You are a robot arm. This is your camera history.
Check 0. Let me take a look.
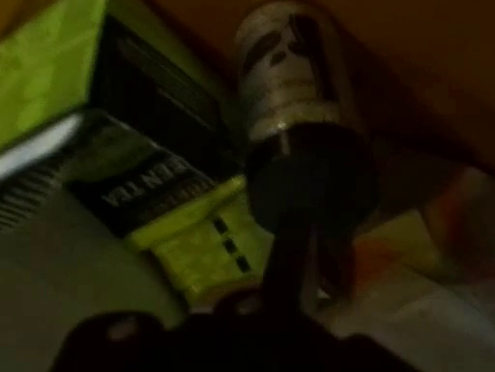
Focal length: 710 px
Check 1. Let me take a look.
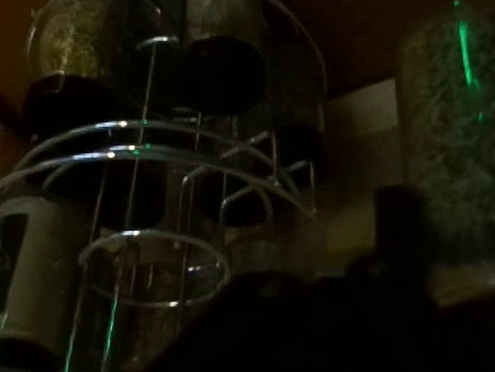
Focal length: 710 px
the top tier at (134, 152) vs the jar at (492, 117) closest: The jar
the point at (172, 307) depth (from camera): 391 millimetres
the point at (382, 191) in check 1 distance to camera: 160 millimetres
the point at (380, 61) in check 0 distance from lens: 308 millimetres
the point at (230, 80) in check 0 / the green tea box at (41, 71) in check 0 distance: 89 millimetres
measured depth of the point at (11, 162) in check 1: 514 millimetres
